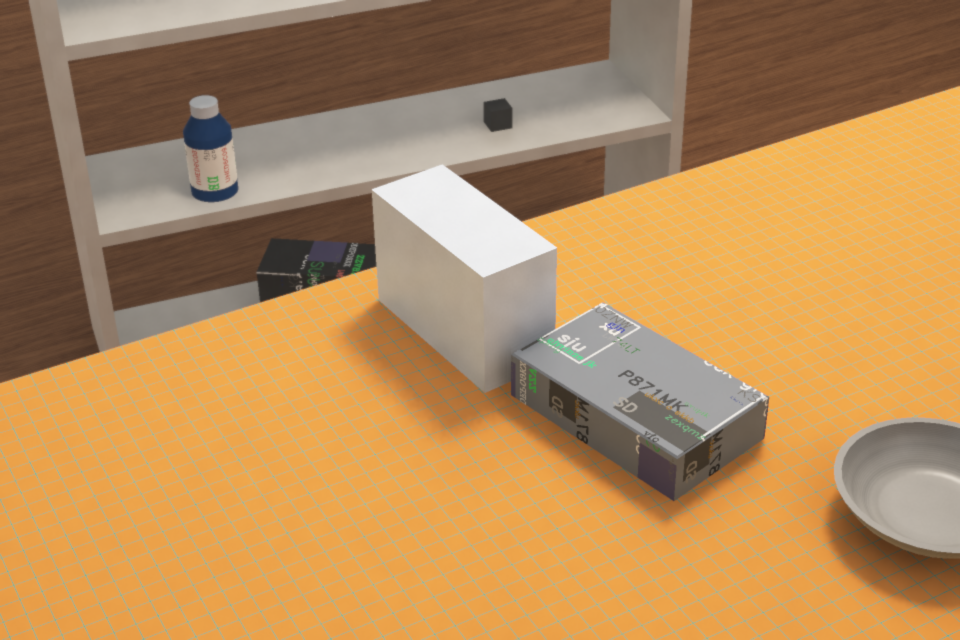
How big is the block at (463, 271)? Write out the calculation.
True size ≈ 10.2 cm
Endpoints: (372, 192), (540, 337)
Size in the image = √((540 − 372)² + (337 − 192)²) = 222 px
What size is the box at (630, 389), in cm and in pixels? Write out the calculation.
True size ≈ 9.8 cm
Endpoints: (546, 335), (735, 458)
Size in the image = √((735 − 546)² + (458 − 335)²) = 225 px
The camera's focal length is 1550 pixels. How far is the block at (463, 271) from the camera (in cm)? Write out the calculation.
Distance from the camera = focal length × true size ÷ size in the image = 1550 × 10.2 ÷ 222 = 71.2 cm
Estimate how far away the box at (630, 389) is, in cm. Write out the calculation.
Distance from the camera = focal length × true size ÷ size in the image = 1550 × 9.8 ÷ 225 = 67.5 cm
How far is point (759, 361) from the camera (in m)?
0.70
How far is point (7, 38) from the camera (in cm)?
264.3
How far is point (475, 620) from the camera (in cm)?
57.1
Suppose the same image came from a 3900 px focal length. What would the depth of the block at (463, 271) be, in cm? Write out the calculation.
Distance from the camera = focal length × true size ÷ size in the image = 3900 × 10.2 ÷ 222 = 179.2 cm
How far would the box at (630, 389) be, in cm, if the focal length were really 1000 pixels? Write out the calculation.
Distance from the camera = focal length × true size ÷ size in the image = 1000 × 9.8 ÷ 225 = 43.6 cm
